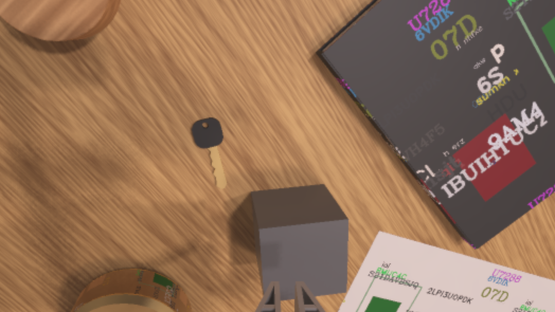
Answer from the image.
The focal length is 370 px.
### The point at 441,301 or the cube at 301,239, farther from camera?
The point at 441,301

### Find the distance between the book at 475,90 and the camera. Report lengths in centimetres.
23.9 centimetres

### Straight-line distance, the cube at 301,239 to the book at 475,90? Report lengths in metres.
0.143 metres

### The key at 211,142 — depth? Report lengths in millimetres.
236 millimetres

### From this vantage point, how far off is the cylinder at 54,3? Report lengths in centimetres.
17.9 centimetres

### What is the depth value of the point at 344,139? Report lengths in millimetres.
253 millimetres

